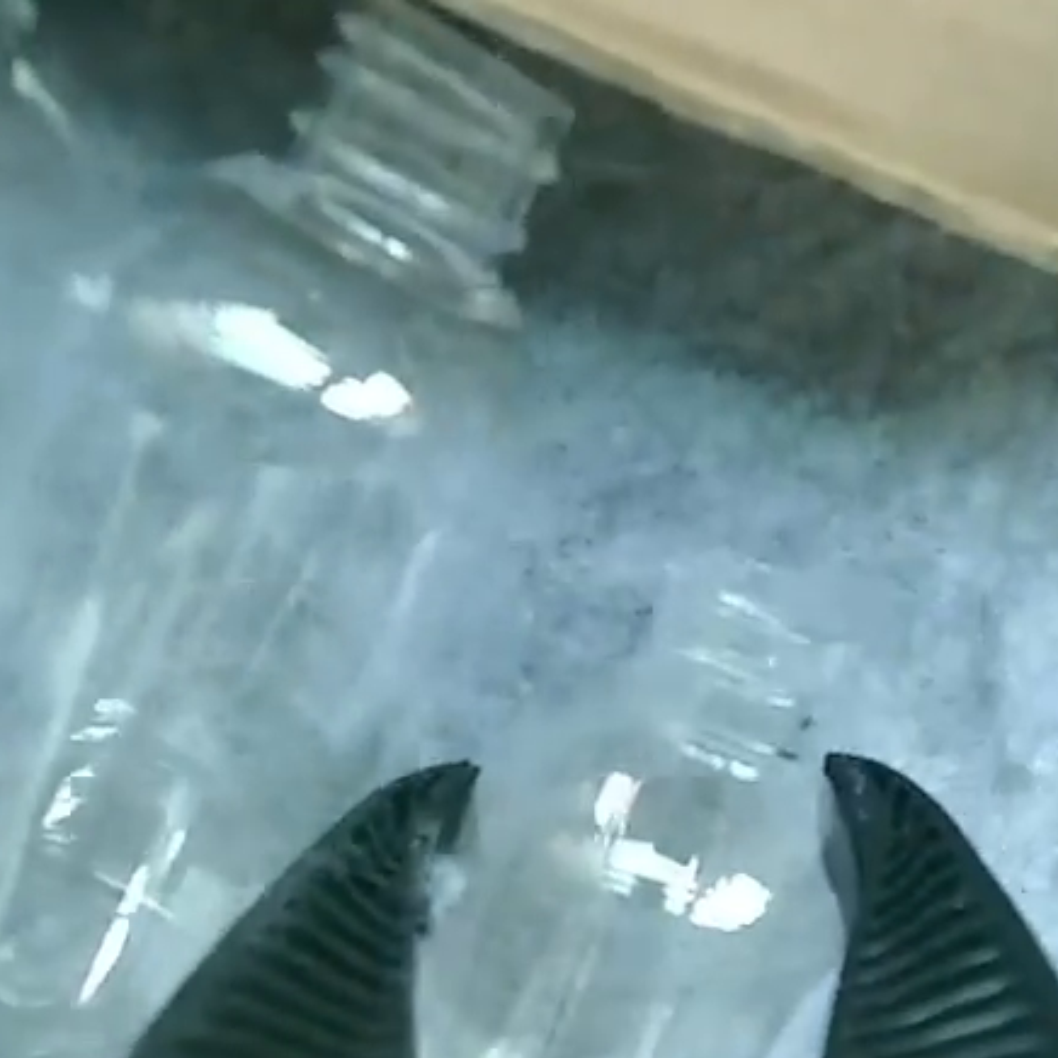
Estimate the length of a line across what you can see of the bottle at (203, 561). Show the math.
Actual size ≈ 4.4 cm
Endpoints: (15, 503), (407, 625)
Size in the image = √((407 − 15)² + (625 − 503)²) = 411 px
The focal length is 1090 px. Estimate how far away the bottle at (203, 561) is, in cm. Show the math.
Depth = focal length × actual size ÷ size in the image = 1090 × 4.4 ÷ 411 = 11.7 cm
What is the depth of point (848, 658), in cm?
12.5
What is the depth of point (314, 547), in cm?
12.2
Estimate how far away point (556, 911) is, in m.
0.138
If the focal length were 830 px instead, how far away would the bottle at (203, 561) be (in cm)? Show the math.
Depth = focal length × actual size ÷ size in the image = 830 × 4.4 ÷ 411 = 8.9 cm
